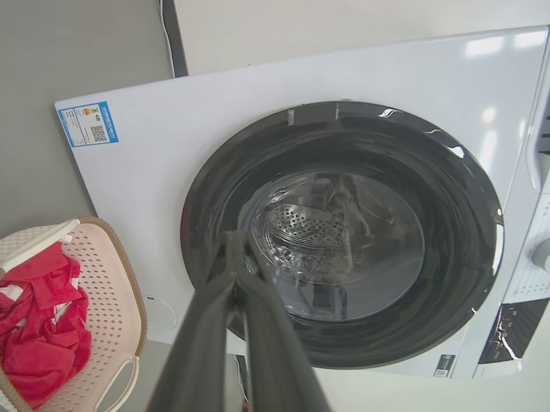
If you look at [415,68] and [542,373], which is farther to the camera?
[542,373]

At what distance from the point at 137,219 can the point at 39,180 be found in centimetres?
17.2

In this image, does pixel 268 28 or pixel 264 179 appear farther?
pixel 268 28

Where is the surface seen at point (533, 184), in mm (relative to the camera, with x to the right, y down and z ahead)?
(369, -30, 440)

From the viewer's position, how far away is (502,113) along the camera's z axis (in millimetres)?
396

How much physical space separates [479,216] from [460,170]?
0.074m

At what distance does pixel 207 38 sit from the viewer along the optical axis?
714 mm

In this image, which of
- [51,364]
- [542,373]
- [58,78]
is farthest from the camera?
[542,373]

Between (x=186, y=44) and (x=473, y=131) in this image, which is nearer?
(x=473, y=131)

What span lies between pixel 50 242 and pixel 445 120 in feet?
1.716

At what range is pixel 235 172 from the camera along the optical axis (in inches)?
16.96

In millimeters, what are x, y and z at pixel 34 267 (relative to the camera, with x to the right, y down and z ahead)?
(-348, 89, 361)

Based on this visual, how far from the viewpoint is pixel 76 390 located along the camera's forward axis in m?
0.391

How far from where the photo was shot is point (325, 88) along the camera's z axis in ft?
1.281

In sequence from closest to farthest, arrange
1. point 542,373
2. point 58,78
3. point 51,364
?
1. point 51,364
2. point 58,78
3. point 542,373

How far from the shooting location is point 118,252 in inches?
17.01

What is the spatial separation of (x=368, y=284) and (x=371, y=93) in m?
0.319

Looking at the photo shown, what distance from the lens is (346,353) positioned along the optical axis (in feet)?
1.695

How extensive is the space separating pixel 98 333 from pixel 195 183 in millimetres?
342

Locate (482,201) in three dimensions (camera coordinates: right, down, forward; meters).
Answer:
(0.276, -0.006, 0.407)

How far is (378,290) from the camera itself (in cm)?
51.3

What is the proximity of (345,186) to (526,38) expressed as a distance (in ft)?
0.896

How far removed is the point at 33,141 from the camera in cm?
41.9
